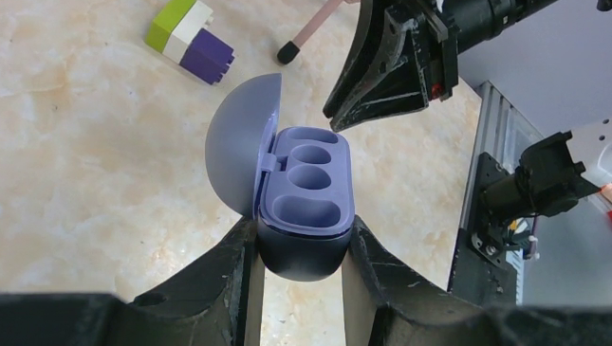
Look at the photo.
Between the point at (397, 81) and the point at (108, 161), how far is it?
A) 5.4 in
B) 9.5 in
B
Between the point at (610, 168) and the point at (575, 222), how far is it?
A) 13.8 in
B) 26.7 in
A
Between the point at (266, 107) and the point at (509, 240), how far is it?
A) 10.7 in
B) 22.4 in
B
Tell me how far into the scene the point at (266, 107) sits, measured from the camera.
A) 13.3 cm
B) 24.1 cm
A
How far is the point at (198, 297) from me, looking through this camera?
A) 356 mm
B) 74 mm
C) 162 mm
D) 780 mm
B
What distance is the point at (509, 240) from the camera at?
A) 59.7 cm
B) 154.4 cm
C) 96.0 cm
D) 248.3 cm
A
